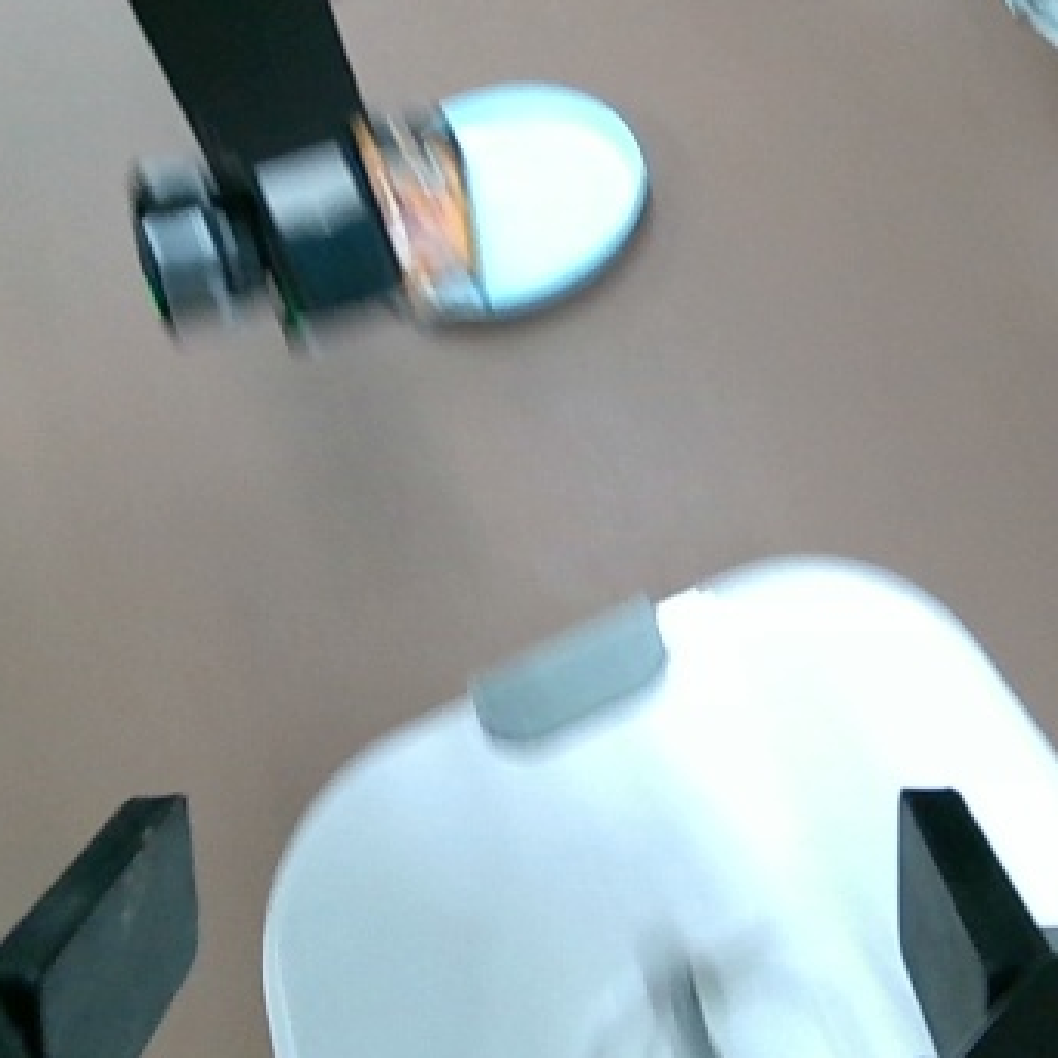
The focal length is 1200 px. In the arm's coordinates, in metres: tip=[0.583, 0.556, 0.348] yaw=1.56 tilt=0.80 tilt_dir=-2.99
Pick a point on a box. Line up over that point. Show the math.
Box: at (709, 867)
Where the gripper would land: (706, 1054)
Gap right in the image: about 0.003 m
Gap up in the image: about 0.048 m
Image right, in the arm's axes = (cos(yaw), sin(yaw)) = (cos(1.56), sin(1.56)) = (0.011, 1.000)
Image up, in the arm's axes = (-sin(yaw), cos(yaw)) = (-1.000, 0.011)
Move = gap right * image right + gap up * image up = 0.003 * (0.011, 1.000) + 0.048 * (-1.000, 0.011) = (-0.048, 0.004) m
Target = tip + move = (0.583, 0.556) + (-0.048, 0.004) = (0.535, 0.560) m
Length of the move = sqrt((-0.048)^2 + 0.004^2) = 0.048 m
Lined up before moving (within 0.02 m)? 0.048 >= 0.02, so no
